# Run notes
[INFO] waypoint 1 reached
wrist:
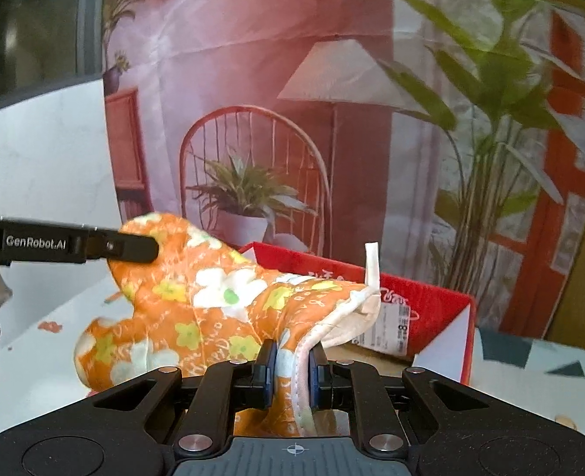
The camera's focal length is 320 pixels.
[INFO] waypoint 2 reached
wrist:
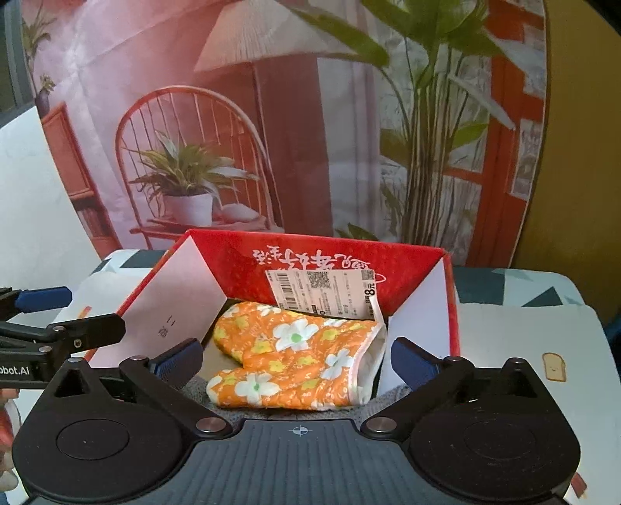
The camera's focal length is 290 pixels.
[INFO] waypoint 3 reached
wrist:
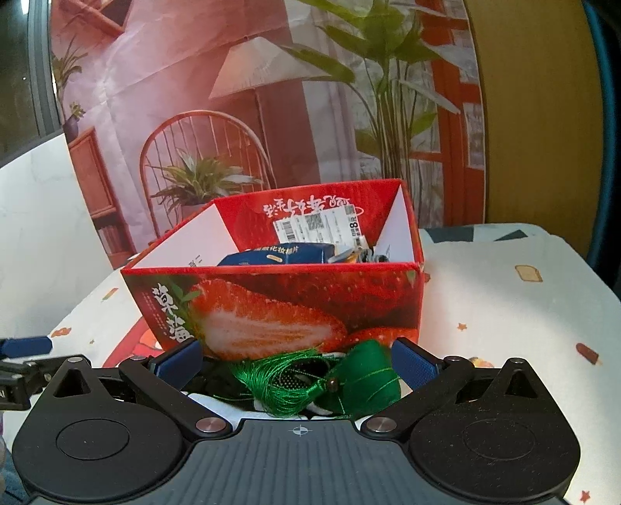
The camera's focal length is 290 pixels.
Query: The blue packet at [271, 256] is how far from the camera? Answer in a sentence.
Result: It's 34.4 cm away.
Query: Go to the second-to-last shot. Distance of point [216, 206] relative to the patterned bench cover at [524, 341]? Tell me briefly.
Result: Roughly 63.0 cm.
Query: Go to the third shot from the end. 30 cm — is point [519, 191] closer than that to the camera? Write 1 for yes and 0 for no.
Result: 0
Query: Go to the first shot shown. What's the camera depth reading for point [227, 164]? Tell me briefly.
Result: About 72.3 cm.
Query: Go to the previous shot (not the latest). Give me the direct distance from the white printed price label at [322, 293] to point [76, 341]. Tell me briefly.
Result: roughly 26.4 cm
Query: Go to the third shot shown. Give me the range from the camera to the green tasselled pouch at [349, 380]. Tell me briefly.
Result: 20.1 cm from the camera.
